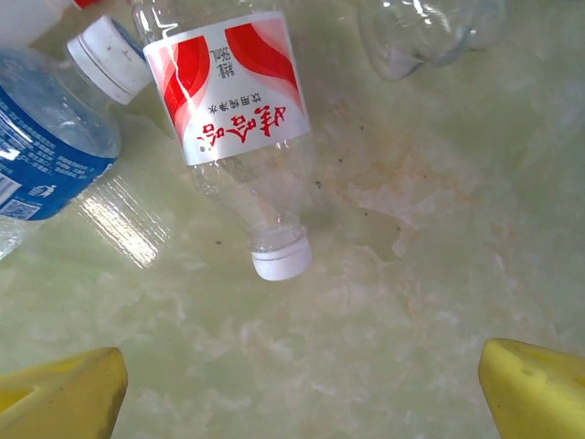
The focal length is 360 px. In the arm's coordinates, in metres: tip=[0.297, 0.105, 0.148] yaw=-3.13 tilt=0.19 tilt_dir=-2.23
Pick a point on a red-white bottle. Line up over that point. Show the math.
Red-white bottle: at (25, 18)
Spot straight below the gripper: (278, 244)
Offset right in the image ≈ -0.113 m
Offset up in the image ≈ 0.109 m
Image right, in the arm's axes = (cos(yaw), sin(yaw)) = (cos(-3.13), sin(-3.13)) = (-1.000, -0.012)
Image up, in the arm's axes = (-sin(yaw), cos(yaw)) = (0.012, -1.000)
Move = offset right × image right + offset up × image up = -0.113 × (-1.000, -0.012) + 0.109 × (0.012, -1.000) = (0.114, -0.108) m
Target = tip + move = (0.297, 0.105) + (0.114, -0.108) = (0.411, -0.003) m
Distance to move = √(0.114² + (-0.108)²) = 0.157 m
Lined up to begin with (within 0.02 m)? 0.157 ≥ 0.02, so no
